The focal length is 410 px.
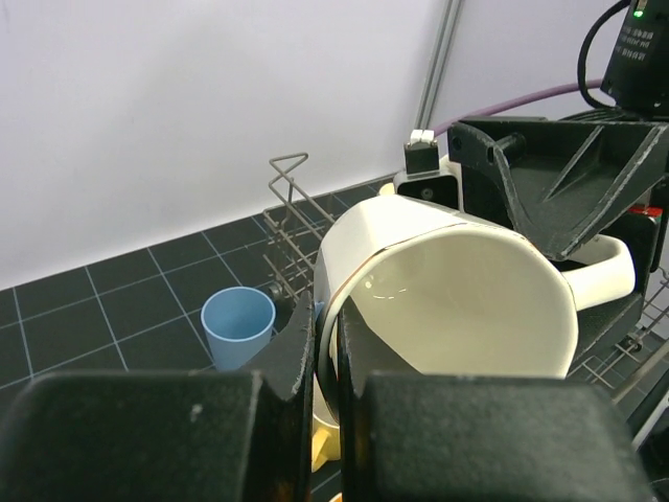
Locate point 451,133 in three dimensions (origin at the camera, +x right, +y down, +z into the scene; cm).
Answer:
(6.5, -6.8, 23.1)

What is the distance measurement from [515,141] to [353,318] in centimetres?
13.8

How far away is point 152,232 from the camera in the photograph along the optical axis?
758 millimetres

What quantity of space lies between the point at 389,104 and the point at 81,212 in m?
0.68

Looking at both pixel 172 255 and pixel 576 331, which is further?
pixel 172 255

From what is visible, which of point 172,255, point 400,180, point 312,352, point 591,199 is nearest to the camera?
point 312,352

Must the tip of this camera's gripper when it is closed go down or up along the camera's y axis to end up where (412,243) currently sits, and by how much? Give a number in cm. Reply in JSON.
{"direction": "up", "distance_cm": 2.1}

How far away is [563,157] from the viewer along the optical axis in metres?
0.19

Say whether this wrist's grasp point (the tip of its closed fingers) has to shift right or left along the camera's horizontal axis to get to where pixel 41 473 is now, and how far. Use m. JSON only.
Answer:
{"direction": "left", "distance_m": 0.018}

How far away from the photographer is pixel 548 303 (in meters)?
0.13

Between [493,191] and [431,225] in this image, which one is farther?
[493,191]

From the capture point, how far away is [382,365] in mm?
85

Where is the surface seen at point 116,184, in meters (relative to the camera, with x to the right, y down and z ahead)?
(-0.360, -0.113, 0.670)

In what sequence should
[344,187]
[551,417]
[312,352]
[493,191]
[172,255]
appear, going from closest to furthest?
[551,417], [312,352], [493,191], [172,255], [344,187]

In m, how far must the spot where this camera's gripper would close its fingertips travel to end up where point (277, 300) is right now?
0.54

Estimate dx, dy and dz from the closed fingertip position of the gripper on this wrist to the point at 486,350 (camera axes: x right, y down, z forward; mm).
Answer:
(62, 20, 10)

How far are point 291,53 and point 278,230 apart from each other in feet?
1.19

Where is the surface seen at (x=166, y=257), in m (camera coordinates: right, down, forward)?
(-0.305, 0.008, 0.739)

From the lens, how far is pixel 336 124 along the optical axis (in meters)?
0.89

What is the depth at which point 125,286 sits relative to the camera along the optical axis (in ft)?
2.21

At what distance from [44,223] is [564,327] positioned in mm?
732

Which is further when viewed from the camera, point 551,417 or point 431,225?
point 431,225

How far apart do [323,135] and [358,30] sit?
0.700 ft

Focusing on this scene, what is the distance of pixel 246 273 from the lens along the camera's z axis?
0.73 m

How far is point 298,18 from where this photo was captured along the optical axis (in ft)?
2.31

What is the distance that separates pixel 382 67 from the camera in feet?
2.89

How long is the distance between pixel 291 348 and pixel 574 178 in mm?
148
